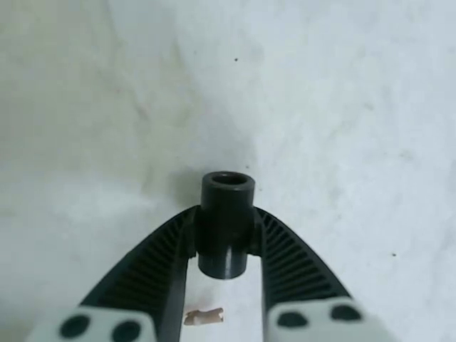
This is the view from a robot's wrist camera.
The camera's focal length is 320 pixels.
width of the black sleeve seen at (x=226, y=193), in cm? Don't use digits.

two centimetres

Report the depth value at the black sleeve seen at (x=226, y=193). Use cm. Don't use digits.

eleven centimetres

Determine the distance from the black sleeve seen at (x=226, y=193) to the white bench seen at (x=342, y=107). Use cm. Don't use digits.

five centimetres

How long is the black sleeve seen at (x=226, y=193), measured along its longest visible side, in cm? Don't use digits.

four centimetres

